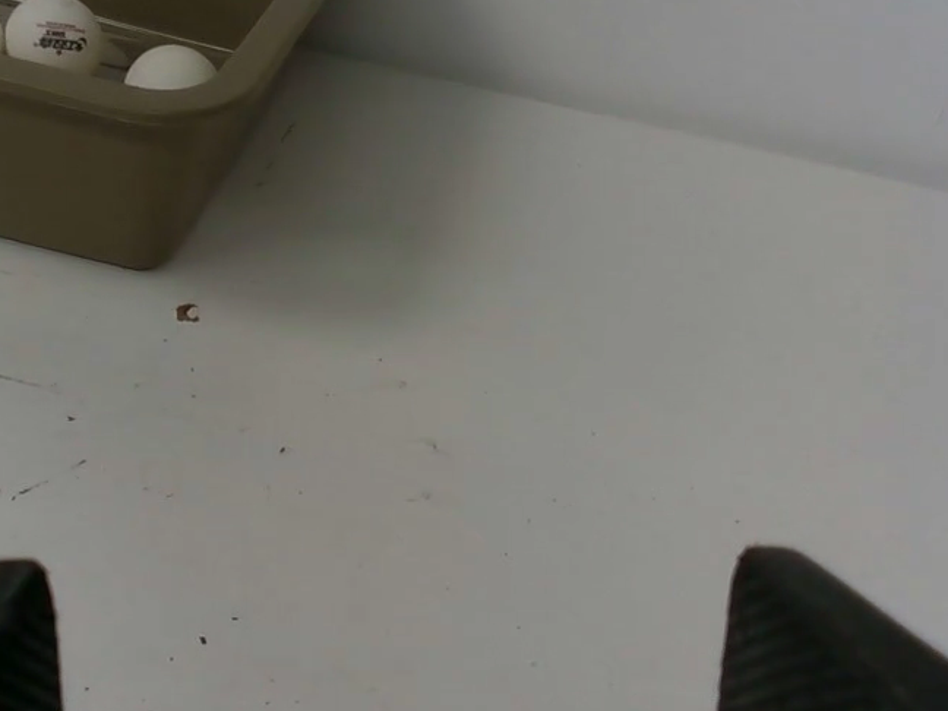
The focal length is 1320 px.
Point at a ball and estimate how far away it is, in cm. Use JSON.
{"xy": [53, 32], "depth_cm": 53.3}
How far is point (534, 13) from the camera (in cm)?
60.1
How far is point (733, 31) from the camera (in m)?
0.58
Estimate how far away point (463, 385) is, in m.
0.46
